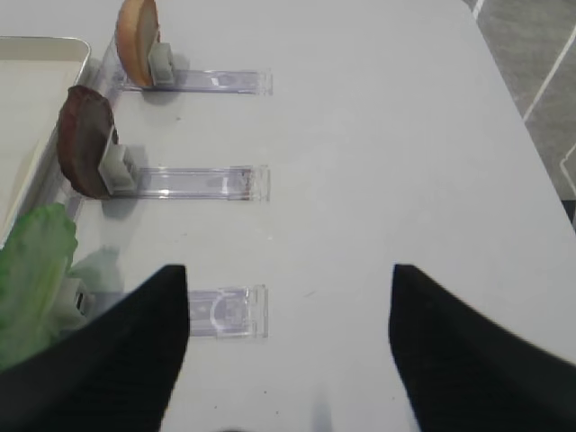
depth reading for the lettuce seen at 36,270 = 27.0 cm
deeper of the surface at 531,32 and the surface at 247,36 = the surface at 531,32
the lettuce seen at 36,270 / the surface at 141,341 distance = 22.2 cm
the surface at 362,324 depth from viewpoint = 33.1 cm
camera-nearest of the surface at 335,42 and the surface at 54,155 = the surface at 54,155
